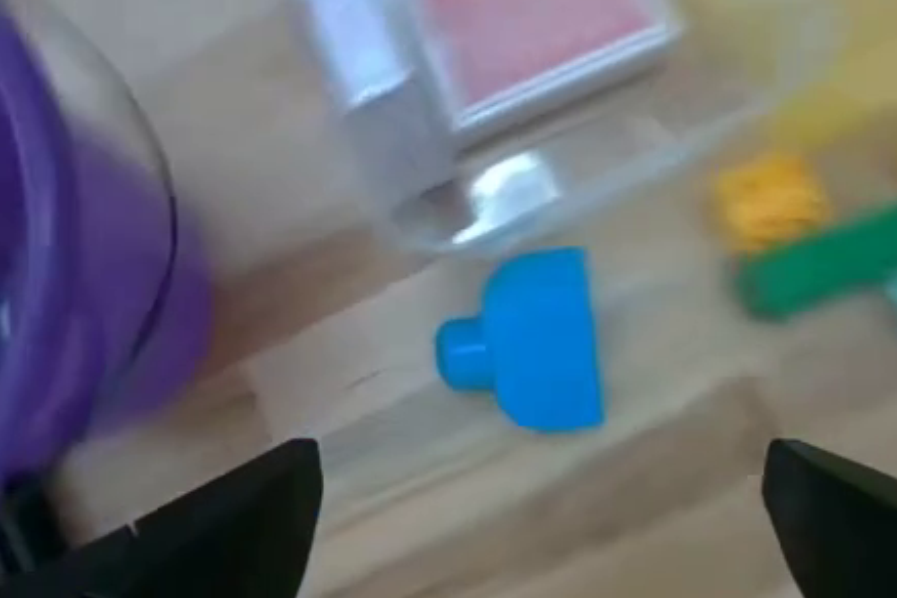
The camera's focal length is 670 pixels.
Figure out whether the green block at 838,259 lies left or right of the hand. Right
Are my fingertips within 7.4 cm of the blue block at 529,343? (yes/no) No
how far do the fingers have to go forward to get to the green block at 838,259 13.0 cm
